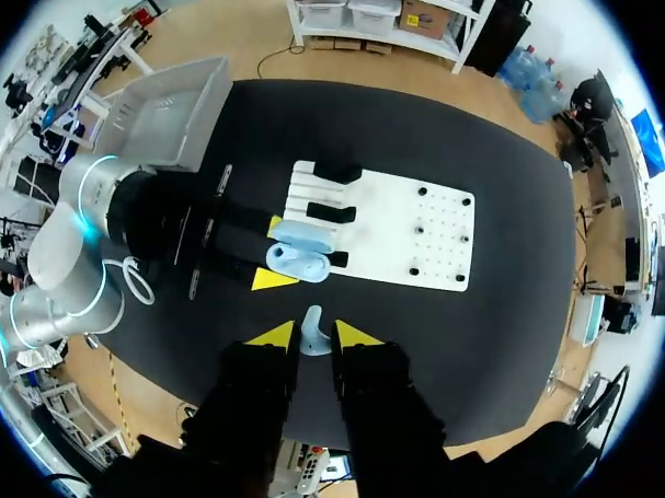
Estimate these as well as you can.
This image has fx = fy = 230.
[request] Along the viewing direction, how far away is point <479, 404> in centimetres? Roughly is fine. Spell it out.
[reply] Thirty-one centimetres.
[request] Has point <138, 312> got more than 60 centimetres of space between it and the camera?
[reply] No.
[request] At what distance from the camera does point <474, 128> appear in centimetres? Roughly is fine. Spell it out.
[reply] Thirty-four centimetres.
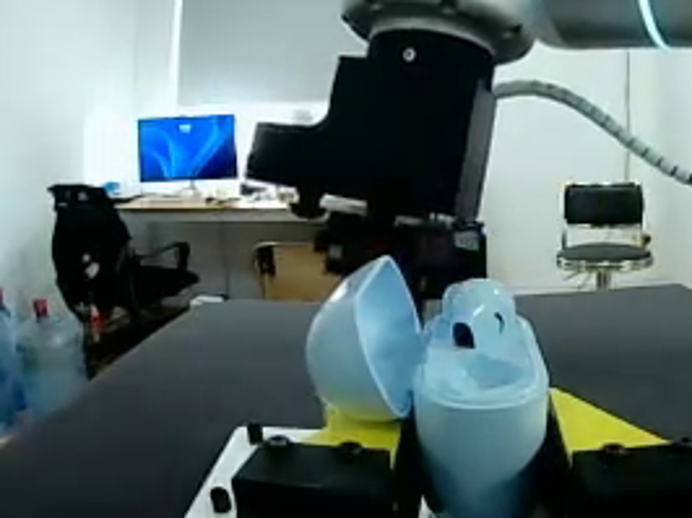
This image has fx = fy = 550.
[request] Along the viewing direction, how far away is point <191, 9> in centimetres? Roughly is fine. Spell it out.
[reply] Two hundred eighty-four centimetres.
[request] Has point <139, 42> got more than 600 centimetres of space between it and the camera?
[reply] No.
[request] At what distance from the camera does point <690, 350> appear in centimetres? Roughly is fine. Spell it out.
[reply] Forty-five centimetres.
